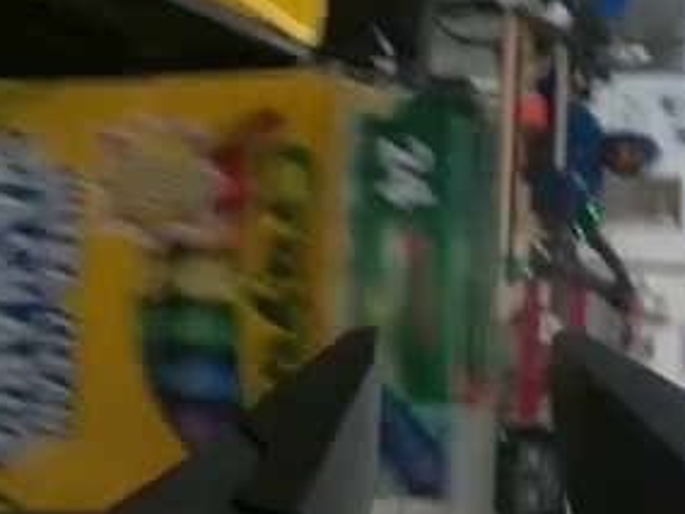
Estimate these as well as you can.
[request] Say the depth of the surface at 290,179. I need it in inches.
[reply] I'd say 5.0in.
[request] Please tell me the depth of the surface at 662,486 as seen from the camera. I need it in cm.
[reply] 6.9cm, roughly.
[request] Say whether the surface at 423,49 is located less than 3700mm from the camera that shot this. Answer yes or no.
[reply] yes
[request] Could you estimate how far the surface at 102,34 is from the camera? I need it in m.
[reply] 0.176m.
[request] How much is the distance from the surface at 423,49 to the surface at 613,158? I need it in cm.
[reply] Approximately 109.6cm.
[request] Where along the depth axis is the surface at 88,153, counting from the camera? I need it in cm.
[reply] About 13.6cm.
